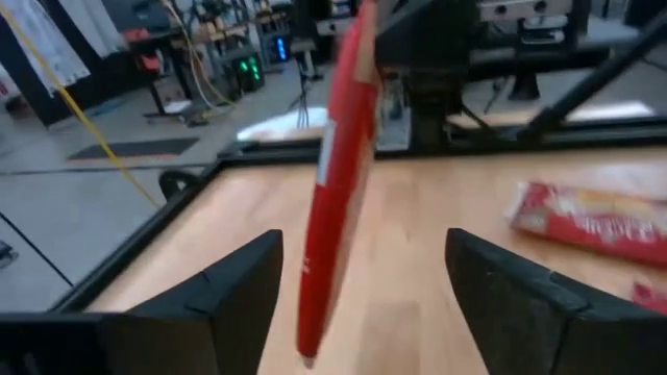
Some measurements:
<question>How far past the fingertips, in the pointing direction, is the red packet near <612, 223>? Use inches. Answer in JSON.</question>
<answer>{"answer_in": 7.7}</answer>
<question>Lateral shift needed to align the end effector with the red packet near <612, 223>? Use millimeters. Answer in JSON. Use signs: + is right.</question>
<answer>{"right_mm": 254}</answer>
